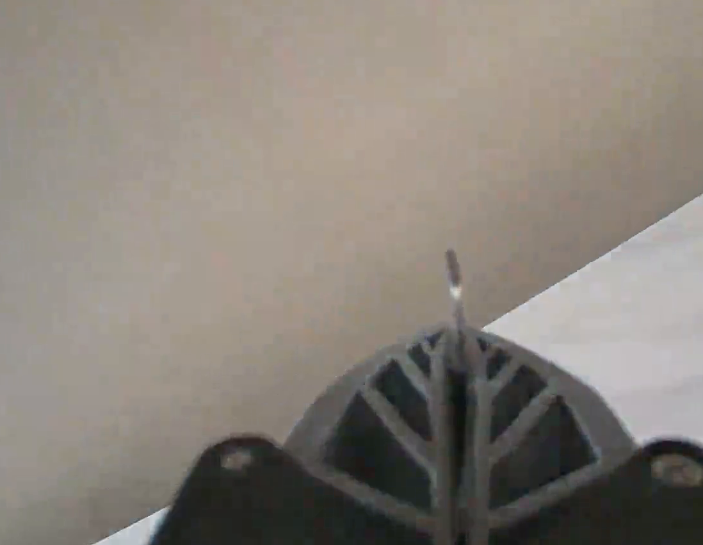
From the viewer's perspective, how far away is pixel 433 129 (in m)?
0.81

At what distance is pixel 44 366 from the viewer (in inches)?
38.86

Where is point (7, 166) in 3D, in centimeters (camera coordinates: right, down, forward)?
(-49.1, -14.0, 90.0)

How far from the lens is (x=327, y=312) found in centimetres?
90.2

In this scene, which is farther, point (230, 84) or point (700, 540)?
point (230, 84)

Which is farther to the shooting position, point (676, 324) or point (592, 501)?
point (676, 324)

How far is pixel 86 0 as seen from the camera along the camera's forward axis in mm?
813

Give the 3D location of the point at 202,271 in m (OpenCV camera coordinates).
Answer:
(-0.209, 0.002, 0.907)

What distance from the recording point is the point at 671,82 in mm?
746

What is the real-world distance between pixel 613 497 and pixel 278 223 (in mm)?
816

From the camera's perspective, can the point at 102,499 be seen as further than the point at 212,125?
Yes

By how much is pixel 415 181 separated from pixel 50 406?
65.5 centimetres

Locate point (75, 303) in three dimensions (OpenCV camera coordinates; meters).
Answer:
(-0.399, 0.049, 0.948)

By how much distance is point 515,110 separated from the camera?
2.577ft

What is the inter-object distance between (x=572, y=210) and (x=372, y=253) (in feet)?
0.93

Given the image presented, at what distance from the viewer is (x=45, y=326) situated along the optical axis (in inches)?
38.07

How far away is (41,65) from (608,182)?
792 mm

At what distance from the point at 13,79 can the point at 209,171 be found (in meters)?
0.30

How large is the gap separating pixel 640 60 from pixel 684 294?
0.39 m

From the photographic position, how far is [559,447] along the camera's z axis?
0.313 ft

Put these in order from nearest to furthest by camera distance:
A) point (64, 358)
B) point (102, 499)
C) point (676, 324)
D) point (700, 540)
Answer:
point (700, 540) → point (676, 324) → point (64, 358) → point (102, 499)

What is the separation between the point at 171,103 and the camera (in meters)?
0.84

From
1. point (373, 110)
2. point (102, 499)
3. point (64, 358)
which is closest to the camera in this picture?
point (373, 110)
